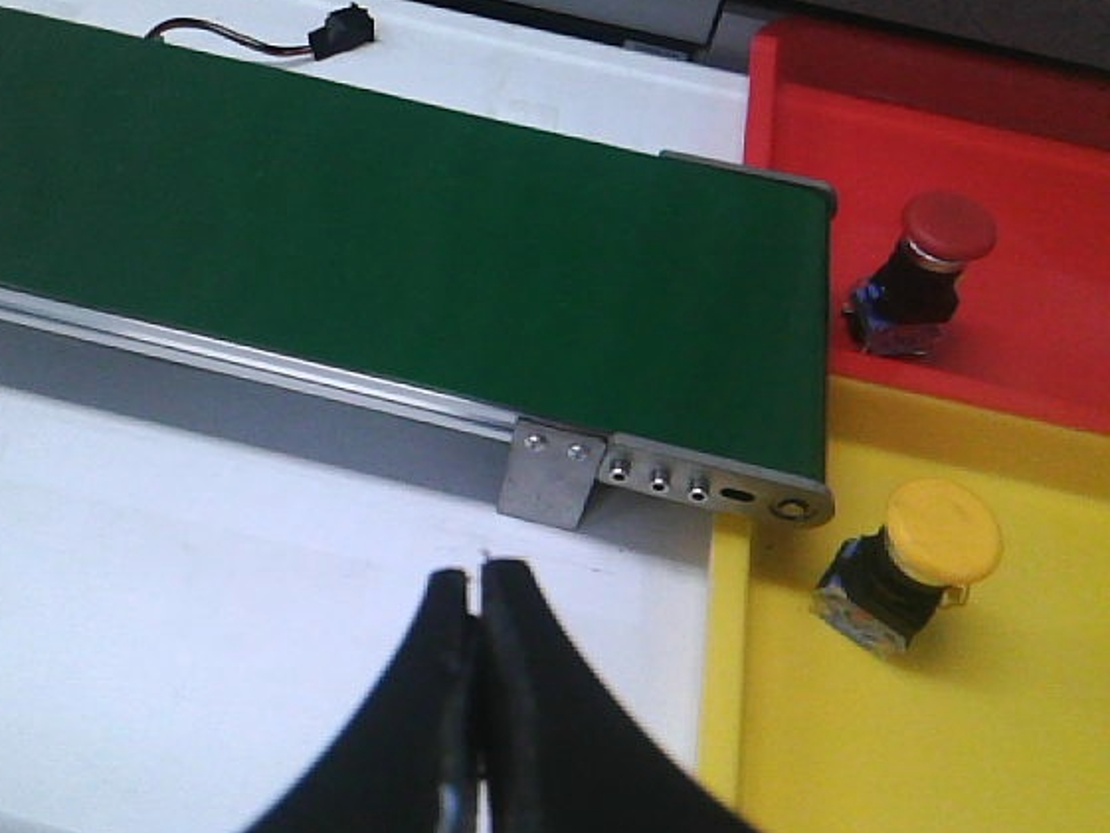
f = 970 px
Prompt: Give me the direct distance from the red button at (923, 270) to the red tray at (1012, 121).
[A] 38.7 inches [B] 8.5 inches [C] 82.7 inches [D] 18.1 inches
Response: B

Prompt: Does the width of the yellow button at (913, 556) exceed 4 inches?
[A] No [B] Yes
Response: A

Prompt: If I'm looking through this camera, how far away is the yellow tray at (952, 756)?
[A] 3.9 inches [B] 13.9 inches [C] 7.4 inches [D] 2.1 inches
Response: B

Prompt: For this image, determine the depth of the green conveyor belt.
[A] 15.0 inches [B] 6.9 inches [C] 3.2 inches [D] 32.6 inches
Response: A

